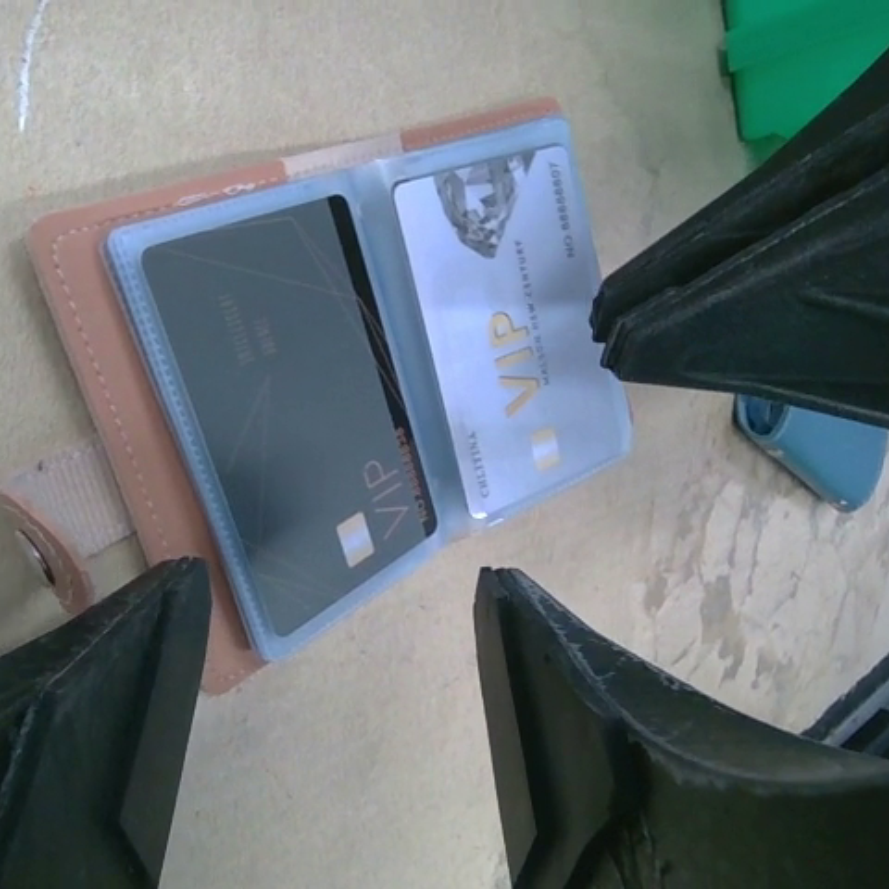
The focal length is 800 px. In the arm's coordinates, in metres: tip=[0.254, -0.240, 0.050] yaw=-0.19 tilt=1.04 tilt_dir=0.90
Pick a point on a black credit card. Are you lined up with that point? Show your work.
Black credit card: pixel (258, 282)
Spot straight below the gripper: (264, 567)
Gap right in the picture: about -0.004 m
Gap up in the picture: about 0.059 m
Picture right, in the arm's axes = (cos(yaw), sin(yaw)) = (cos(-0.19), sin(-0.19)) = (0.982, -0.189)
Picture up, in the arm's axes = (-sin(yaw), cos(yaw)) = (0.189, 0.982)
Move = gap right * picture right + gap up * picture up = -0.004 * (0.982, -0.189) + 0.059 * (0.189, 0.982) = (0.007, 0.059) m
Target = tip + move = (0.254, -0.240) + (0.007, 0.059) = (0.261, -0.181) m
Distance to move = sqrt(0.007^2 + 0.059^2) = 0.059 m
Lined up (within 0.02 m)? 0.059 >= 0.02, so no
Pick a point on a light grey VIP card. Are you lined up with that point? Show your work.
Light grey VIP card: pixel (493, 217)
Spot straight below the gripper: (264, 567)
Gap right in the picture: about 0.057 m
Gap up in the picture: about 0.084 m
Picture right, in the arm's axes = (cos(yaw), sin(yaw)) = (cos(-0.19), sin(-0.19)) = (0.982, -0.189)
Picture up, in the arm's axes = (-sin(yaw), cos(yaw)) = (0.189, 0.982)
Move = gap right * picture right + gap up * picture up = 0.057 * (0.982, -0.189) + 0.084 * (0.189, 0.982) = (0.072, 0.072) m
Target = tip + move = (0.254, -0.240) + (0.072, 0.072) = (0.326, -0.168) m
Distance to move = sqrt(0.072^2 + 0.072^2) = 0.102 m
Lined up (within 0.02 m)? 0.102 >= 0.02, so no
